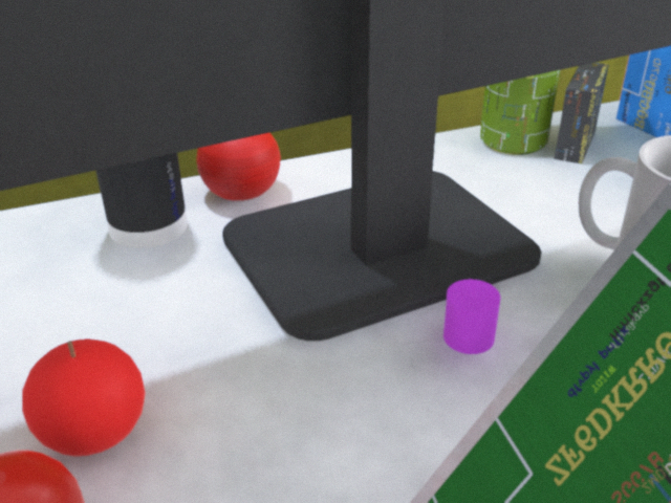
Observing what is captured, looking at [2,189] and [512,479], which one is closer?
[512,479]

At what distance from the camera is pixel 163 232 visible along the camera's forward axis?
1.980 ft

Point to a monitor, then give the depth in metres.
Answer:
(293,74), 0.484 metres

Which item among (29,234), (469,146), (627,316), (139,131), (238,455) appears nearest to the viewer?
(627,316)

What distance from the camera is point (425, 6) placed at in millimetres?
472

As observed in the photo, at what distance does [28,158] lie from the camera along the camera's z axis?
43.4 cm

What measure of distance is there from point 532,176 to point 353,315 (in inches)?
10.94

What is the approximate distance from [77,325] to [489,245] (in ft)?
1.034

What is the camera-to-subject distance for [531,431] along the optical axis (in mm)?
329

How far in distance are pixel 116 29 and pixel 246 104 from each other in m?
0.095

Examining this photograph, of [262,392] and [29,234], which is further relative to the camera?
[29,234]

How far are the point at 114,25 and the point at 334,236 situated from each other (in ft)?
0.812

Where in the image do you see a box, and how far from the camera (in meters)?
(581, 112), 0.691 meters

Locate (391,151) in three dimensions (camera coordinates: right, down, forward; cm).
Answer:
(3.9, -7.0, 51.9)

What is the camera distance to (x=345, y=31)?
1.592 ft

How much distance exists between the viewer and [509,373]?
479 millimetres

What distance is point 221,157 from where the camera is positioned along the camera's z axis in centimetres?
62.3

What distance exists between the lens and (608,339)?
31.0 cm

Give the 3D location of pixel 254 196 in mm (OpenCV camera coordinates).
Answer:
(-71, -48, 650)

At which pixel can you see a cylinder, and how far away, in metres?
[471,316], 0.477 metres
